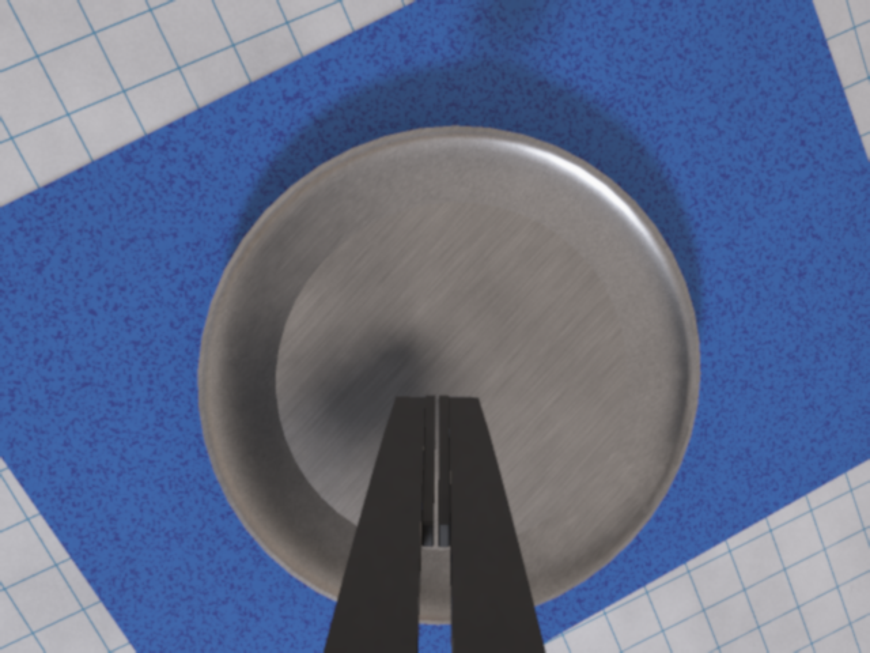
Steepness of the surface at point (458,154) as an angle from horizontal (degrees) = 23 deg
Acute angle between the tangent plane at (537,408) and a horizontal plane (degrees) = 0 deg
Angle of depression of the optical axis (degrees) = 80 deg
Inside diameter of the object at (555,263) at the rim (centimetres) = 16 centimeters
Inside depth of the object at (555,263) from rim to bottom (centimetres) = 1 centimeter
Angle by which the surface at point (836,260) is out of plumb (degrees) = 90 deg
